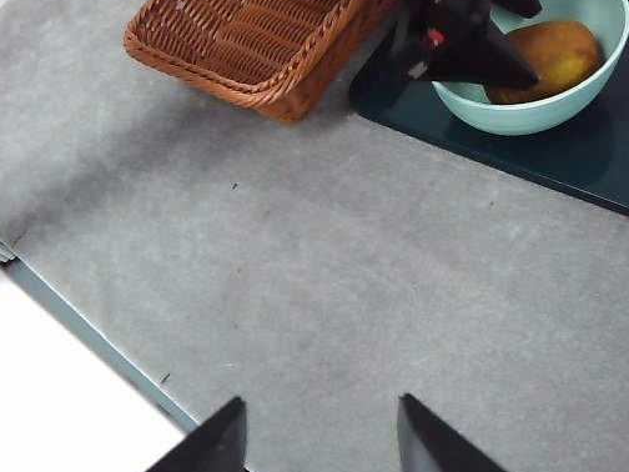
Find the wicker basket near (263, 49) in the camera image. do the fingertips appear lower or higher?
Lower
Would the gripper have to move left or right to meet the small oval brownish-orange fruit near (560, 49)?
Right
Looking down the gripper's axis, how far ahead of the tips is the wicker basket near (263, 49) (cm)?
42.8 centimetres
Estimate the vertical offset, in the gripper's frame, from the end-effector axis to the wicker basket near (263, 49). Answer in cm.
8.1 centimetres up
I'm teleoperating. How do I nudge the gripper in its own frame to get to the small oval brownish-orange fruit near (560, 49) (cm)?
14.4 centimetres right / 7.8 centimetres up / 26.0 centimetres forward
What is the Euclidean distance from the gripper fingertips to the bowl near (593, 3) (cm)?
34.6 centimetres
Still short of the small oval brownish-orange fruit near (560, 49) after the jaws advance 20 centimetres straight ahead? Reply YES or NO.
YES
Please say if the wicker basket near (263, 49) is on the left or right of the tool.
Left
